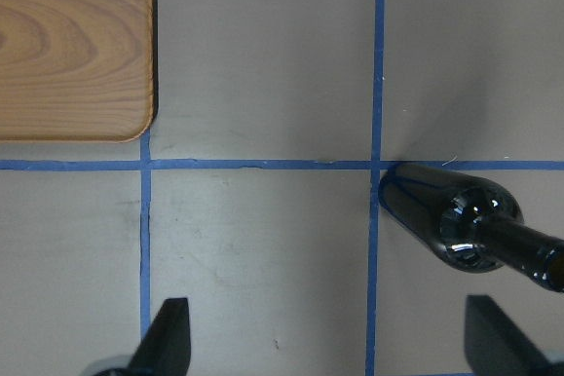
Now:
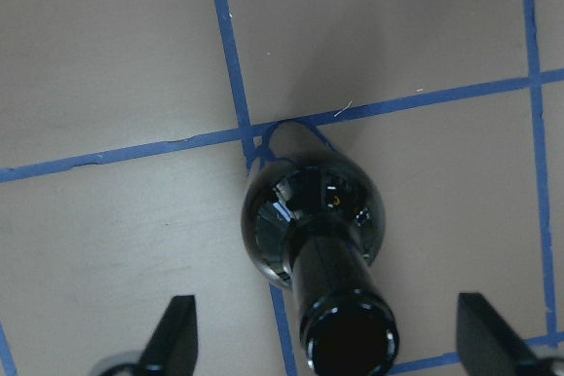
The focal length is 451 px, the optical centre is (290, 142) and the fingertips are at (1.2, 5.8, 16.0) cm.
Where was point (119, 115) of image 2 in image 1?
[286, 135]
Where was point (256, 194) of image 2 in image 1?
[439, 203]
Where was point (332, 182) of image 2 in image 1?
[493, 197]
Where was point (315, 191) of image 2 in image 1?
[483, 201]
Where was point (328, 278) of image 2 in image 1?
[537, 239]
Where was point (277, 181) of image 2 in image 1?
[453, 196]
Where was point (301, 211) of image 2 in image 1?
[478, 213]
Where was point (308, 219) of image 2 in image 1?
[485, 217]
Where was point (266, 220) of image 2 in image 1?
[448, 219]
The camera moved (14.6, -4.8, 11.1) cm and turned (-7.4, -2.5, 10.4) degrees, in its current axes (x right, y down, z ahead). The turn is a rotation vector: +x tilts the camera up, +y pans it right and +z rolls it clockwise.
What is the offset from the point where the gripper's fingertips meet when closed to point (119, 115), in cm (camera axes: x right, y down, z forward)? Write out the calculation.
Match in image 1: (286, 135)
Lens distortion: small
With the camera's turn undone = (286, 135) rotated by (7.4, 2.5, -10.4) degrees = (299, 76)
Disparity in x = 299 - 119 = 180 px
Pixels from centre = 299 - 290 = 9 px
Depth = (focal length * move right - pixels from centre * move ahead) / disparity = (451 * 14.6 - 9 * 11.1) / 180 = (6584.6 - 99.9) / 180 = 6484.7 / 180 = 36.0 cm
Right of the camera = (x - centre x) * depth / focal length = (119 - 290) * 36.0 / 451 = -13.6 cm
Down from the camera = (y - centre y) * depth / focal length = (115 - 142) * 36.0 / 451 = -2.2 cm
Offset = (right, down, depth) - fingertips = (-13.6, -2.2, 36.0) - (1.2, 5.8, 16.0) = (-14.8, -8.0, 20.0) cm
Between the fingers? no
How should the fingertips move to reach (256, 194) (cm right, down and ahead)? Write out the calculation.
Match in image 1: (439, 203)
Lens distortion: small
With the camera's turn undone = (439, 203) rotated by (7.4, 2.5, -10.4) degrees = (464, 115)
Disparity in x = 464 - 256 = 208 px
Pixels from centre = 464 - 290 = 174 px
Depth = (focal length * move right - pixels from centre * move ahead) / disparity = (451 * 14.6 - 174 * 11.1) / 208 = (6584.6 - 1931.4) / 208 = 4653.2 / 208 = 22.4 cm
Right of the camera = (x - centre x) * depth / focal length = (256 - 290) * 22.4 / 451 = -1.7 cm
Down from the camera = (y - centre y) * depth / focal length = (194 - 142) * 22.4 / 451 = 2.6 cm
Offset = (right, down, depth) - fingertips = (-1.7, 2.6, 22.4) - (1.2, 5.8, 16.0) = (-2.9, -3.2, 6.4) cm
Between the fingers? no
